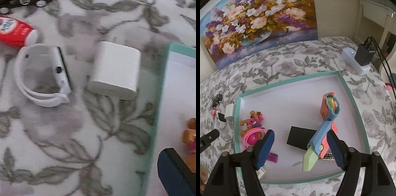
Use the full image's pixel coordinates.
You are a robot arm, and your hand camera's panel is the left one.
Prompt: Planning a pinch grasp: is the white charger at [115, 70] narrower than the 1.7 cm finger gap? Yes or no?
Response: No.

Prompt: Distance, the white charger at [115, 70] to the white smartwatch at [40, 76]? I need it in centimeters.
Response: 7.1

